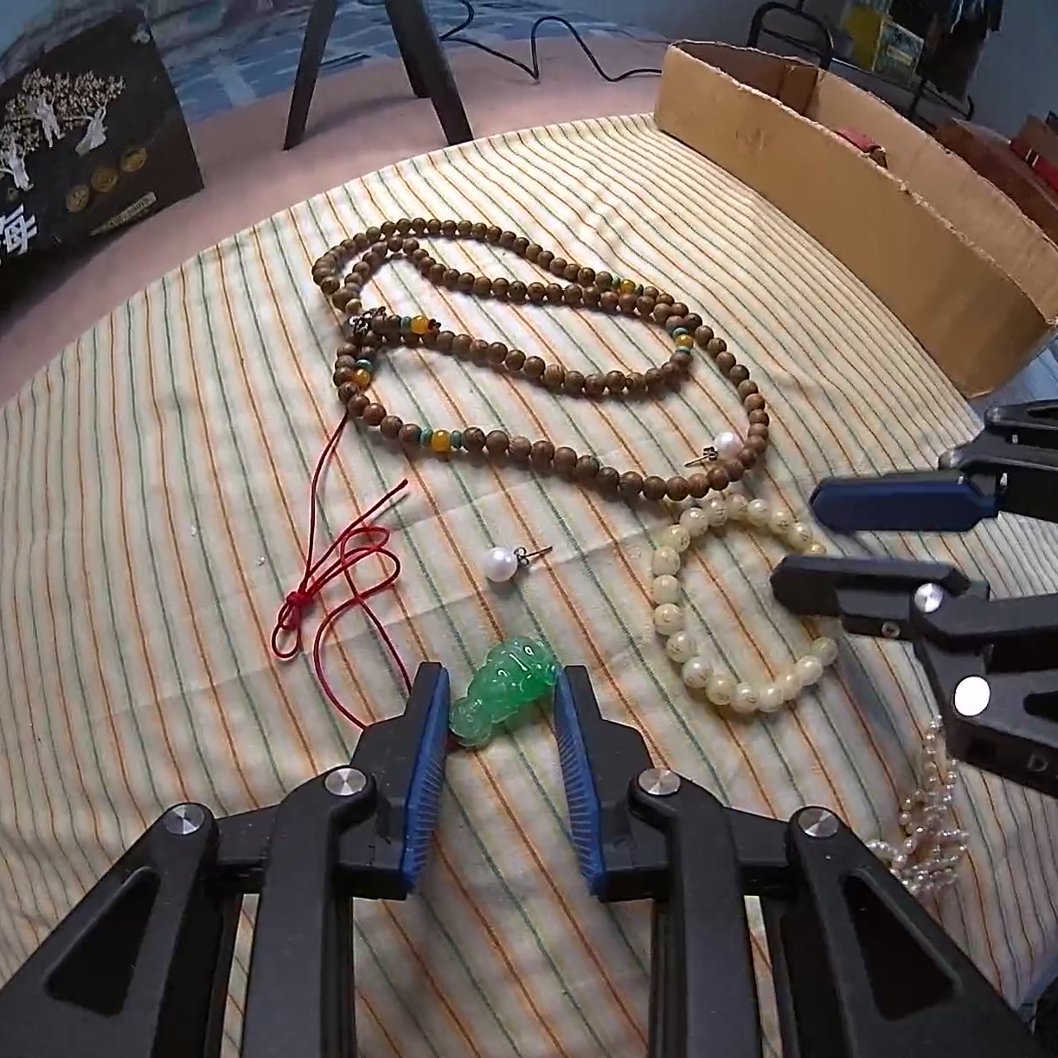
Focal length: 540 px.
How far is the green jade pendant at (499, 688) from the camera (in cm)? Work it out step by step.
Actual size ≈ 1.4 cm
Endpoints: (482, 666), (517, 712)
Size in pixels = √((517 − 482)² + (712 − 666)²) = 58 px
Distance = focal length × actual size / size in pixels = 540 × 1.4 / 58 = 13.0 cm
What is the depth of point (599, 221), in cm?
19.7
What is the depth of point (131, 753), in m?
0.12
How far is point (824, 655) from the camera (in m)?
0.13
